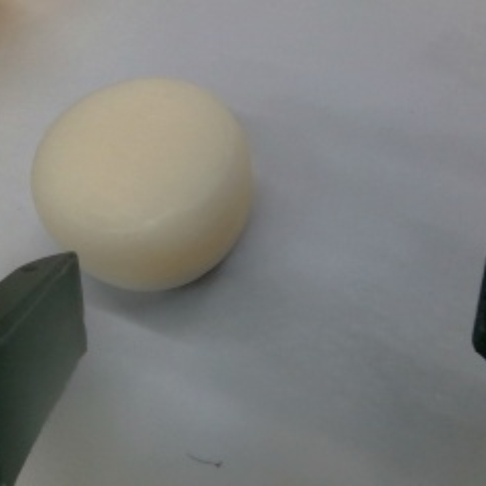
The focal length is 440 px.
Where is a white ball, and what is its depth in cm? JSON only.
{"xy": [142, 177], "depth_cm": 12.4}
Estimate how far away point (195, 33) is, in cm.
20.0
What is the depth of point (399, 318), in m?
0.138
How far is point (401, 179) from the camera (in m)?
0.159
